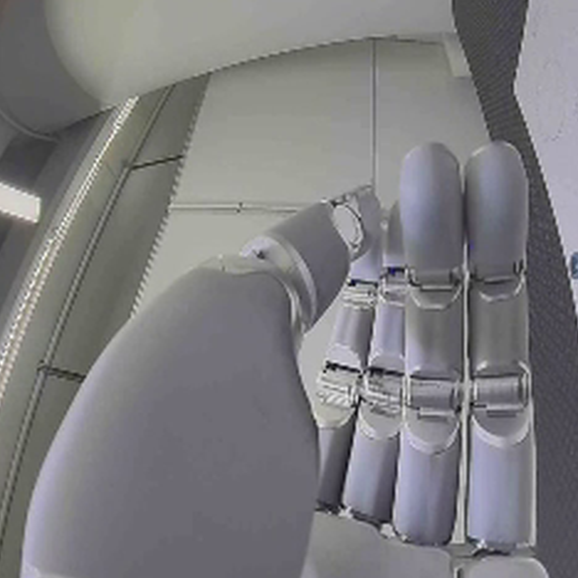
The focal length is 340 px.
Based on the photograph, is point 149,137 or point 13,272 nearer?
point 13,272

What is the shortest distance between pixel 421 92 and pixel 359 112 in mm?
323

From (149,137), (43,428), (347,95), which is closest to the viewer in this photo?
(43,428)

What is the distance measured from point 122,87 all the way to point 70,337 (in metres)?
1.077

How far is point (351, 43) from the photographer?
165.8 cm

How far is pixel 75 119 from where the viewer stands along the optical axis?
64.40 inches

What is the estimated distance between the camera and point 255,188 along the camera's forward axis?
131.7cm

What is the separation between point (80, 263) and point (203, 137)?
852mm

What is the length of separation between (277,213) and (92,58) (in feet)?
3.837

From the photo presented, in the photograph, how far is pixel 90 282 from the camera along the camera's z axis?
154.7 cm

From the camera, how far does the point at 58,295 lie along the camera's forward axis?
143.9cm

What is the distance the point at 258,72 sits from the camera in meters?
1.665

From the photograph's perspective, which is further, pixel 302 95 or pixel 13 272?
pixel 302 95

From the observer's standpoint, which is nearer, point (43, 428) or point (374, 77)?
point (43, 428)

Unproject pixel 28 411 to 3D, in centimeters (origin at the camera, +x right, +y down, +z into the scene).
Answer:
(-113.4, 41.0, 115.7)

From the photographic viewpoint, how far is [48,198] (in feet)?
4.677

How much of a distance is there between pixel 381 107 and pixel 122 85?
1319 mm

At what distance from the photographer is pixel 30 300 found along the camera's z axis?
128.8 centimetres

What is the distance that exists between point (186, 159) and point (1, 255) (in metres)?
0.964

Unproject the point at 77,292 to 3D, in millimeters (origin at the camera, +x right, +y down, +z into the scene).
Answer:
(-1081, 1, 1525)

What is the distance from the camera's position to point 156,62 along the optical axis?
4.890 feet

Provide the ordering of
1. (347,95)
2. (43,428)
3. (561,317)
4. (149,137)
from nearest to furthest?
(561,317)
(43,428)
(347,95)
(149,137)

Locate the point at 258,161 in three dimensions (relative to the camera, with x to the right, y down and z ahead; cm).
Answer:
(-12.8, -42.9, 137.8)
